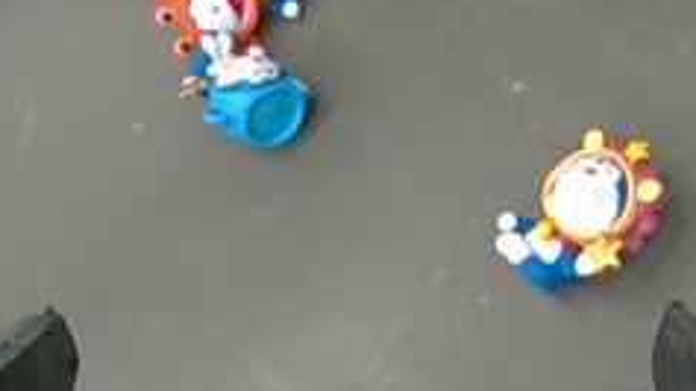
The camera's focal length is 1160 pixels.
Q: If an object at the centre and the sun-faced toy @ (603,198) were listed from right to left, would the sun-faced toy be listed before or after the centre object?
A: before
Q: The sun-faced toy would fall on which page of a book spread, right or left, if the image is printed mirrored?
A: left
